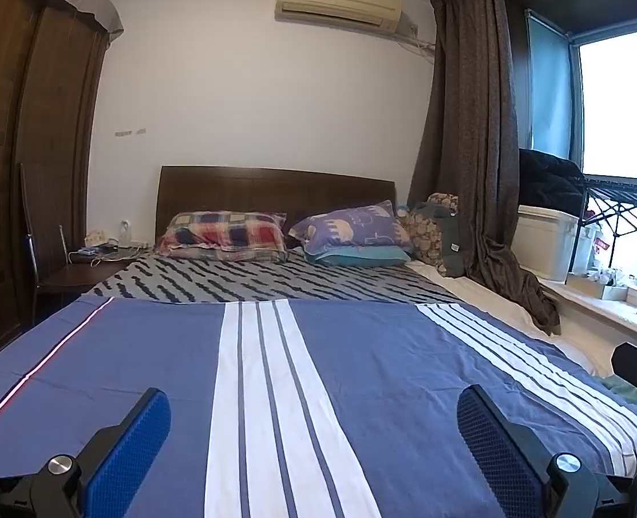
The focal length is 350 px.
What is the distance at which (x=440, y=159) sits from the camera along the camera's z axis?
7.095 ft

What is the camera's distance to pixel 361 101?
2171mm

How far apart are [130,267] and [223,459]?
4.273 feet

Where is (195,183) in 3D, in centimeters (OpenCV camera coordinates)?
(-74.1, -46.8, 202.3)

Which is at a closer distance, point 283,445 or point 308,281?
point 283,445

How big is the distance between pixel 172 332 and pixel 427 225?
1.551 metres

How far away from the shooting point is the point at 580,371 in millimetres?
732

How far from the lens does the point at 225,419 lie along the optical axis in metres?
0.498

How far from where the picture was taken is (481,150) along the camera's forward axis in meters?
1.593

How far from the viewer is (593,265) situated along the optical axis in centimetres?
141.7

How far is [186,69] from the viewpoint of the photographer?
1.945m

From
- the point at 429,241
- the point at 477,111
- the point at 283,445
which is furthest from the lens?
the point at 429,241

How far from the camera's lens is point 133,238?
2.073m

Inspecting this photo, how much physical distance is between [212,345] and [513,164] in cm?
153.7

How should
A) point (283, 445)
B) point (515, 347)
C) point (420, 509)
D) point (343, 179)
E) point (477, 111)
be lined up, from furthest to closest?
point (343, 179), point (477, 111), point (515, 347), point (283, 445), point (420, 509)

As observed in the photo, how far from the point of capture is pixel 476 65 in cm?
158.2

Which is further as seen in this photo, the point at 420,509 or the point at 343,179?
the point at 343,179

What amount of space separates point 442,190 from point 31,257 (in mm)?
2356

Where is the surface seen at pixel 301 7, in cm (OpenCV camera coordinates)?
(-10.6, -163.5, 185.6)

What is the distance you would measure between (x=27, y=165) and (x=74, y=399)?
1479 mm

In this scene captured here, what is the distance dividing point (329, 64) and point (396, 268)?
4.589 ft

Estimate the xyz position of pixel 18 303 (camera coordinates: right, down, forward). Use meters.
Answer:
(-1.473, 0.172, 1.255)

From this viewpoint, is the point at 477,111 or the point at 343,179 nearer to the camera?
the point at 477,111
